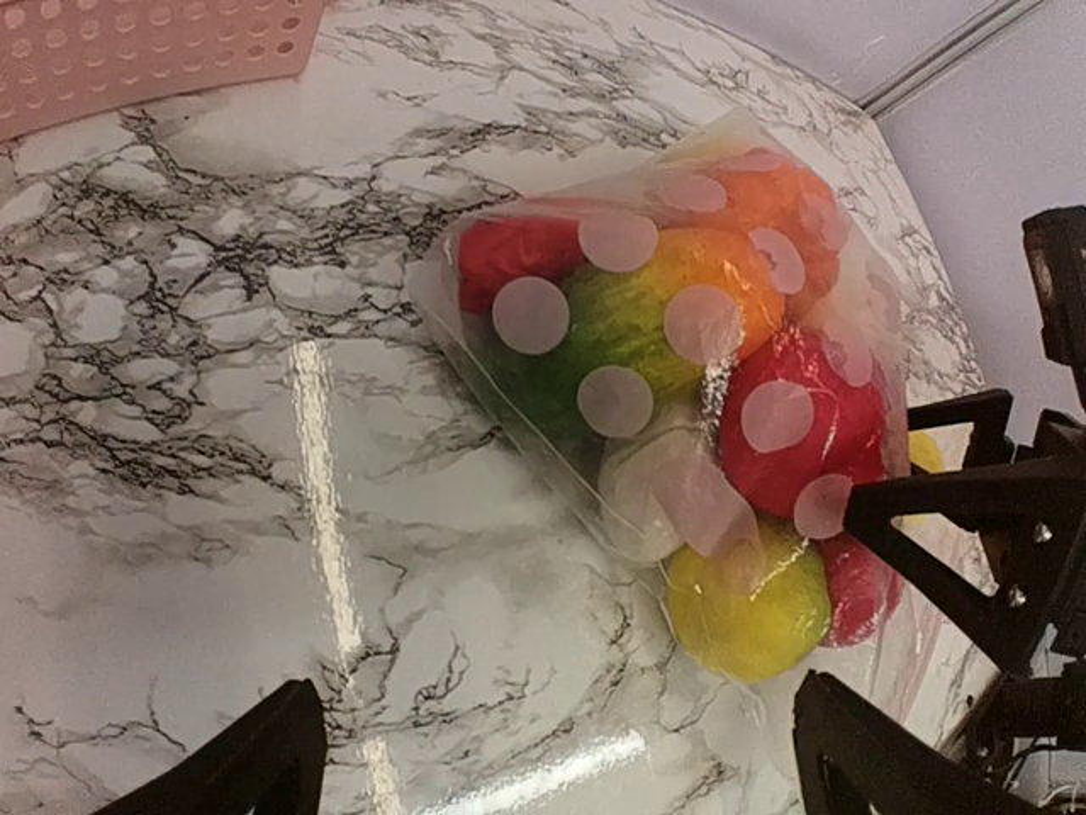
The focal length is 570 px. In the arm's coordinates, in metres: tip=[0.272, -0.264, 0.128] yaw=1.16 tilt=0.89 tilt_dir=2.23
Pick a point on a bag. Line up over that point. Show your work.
Bag: pixel (679, 340)
Spot straight below the gripper: (396, 661)
Error right in the picture ≈ 0.069 m
Error up in the picture ≈ 0.107 m
Picture right, in the arm's axes = (cos(yaw), sin(yaw)) = (cos(1.16), sin(1.16)) = (0.399, 0.917)
Picture up, in the arm's axes = (-sin(yaw), cos(yaw)) = (-0.917, 0.399)
Move = error right × picture right + error up × picture up = 0.069 × (0.399, 0.917) + 0.107 × (-0.917, 0.399) = (-0.071, 0.106) m
New position = tip + move = (0.272, -0.264) + (-0.071, 0.106) = (0.201, -0.158) m
Length of the move = √((-0.071)² + 0.106²) = 0.128 m
Lined up already (within 0.02 m)? 0.128 ≥ 0.02, so no
